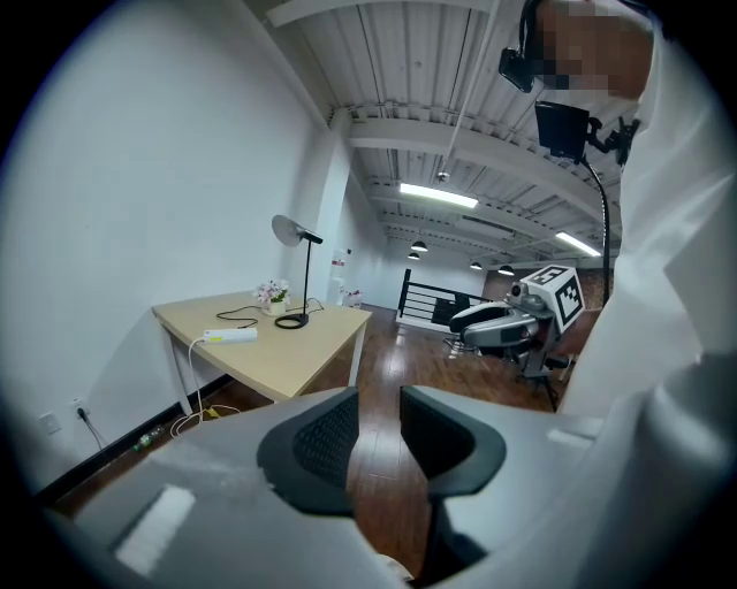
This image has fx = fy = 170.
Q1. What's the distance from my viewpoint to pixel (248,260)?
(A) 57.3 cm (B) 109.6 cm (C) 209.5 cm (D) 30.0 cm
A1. (B)

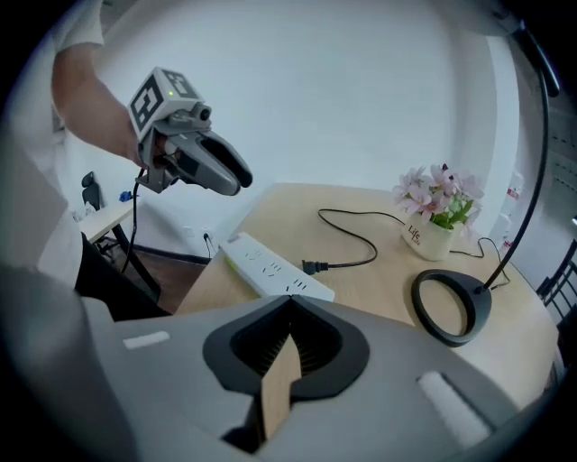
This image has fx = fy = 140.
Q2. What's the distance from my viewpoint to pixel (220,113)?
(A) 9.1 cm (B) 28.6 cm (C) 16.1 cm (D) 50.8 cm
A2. (D)

